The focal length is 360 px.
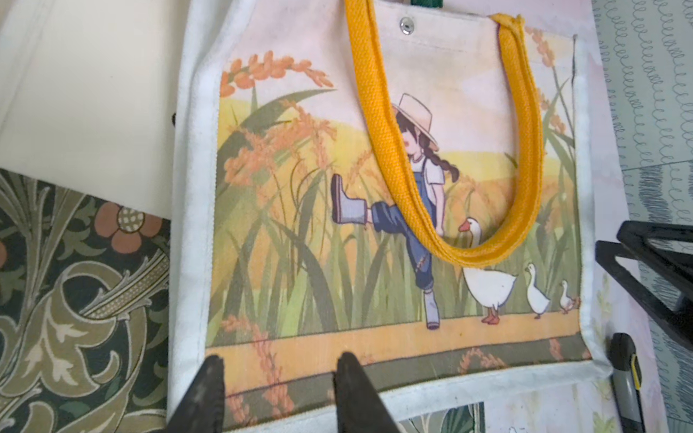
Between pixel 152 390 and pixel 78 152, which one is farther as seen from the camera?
pixel 152 390

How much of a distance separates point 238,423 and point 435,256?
0.148 meters

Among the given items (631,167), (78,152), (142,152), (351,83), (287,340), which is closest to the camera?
(78,152)

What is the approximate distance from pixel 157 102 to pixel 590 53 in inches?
26.12

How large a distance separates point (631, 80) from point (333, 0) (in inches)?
26.47

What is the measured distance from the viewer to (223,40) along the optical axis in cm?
15.7

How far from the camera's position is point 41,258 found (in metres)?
0.125

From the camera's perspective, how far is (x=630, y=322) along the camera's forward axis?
0.569 meters

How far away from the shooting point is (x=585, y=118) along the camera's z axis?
33.7 centimetres

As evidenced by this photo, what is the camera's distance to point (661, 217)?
661 millimetres

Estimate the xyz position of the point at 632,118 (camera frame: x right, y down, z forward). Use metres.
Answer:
(0.461, -0.157, 0.675)

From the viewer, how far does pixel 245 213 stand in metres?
0.171

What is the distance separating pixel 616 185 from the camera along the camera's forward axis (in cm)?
59.7

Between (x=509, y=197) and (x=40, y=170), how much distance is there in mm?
292

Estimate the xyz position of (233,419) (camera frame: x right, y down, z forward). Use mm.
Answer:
(-50, 82, 160)

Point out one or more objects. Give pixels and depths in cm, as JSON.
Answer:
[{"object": "bag", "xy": [385, 193], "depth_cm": 22.6}, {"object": "knife", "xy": [630, 393], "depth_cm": 49.7}]

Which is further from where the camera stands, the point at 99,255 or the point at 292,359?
the point at 292,359

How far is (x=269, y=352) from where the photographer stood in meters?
0.174
